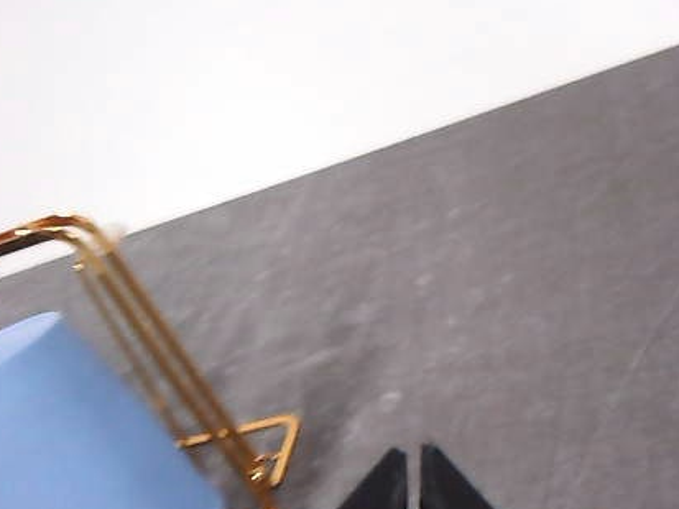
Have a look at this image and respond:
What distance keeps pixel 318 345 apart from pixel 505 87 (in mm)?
337

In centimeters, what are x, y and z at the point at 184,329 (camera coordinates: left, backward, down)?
(11.9, -58.5, 5.8)

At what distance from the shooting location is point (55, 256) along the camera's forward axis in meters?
0.887

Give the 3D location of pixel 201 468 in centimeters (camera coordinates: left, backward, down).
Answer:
(7.8, -42.5, 12.2)

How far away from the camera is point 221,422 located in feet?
1.156

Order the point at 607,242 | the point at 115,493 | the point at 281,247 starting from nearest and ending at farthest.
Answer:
1. the point at 115,493
2. the point at 607,242
3. the point at 281,247

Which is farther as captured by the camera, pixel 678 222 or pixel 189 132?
pixel 189 132

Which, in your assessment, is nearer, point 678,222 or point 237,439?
point 237,439

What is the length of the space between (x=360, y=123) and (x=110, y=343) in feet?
1.003

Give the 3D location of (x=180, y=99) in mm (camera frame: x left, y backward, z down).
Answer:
(154, -754, -151)

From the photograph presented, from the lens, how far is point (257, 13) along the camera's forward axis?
2.276ft

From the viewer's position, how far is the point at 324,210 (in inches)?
26.10

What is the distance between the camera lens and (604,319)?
0.375 metres

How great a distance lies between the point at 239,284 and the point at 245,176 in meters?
0.202

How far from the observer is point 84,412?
11.18 inches

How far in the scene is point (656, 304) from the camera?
1.200ft

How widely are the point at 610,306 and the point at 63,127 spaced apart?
61.1 centimetres

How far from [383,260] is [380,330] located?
89mm

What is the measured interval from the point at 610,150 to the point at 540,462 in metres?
0.293

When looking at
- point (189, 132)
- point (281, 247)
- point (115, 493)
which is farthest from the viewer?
point (189, 132)

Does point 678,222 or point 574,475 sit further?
point 678,222

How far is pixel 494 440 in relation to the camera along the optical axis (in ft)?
1.108

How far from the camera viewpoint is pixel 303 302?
536 mm
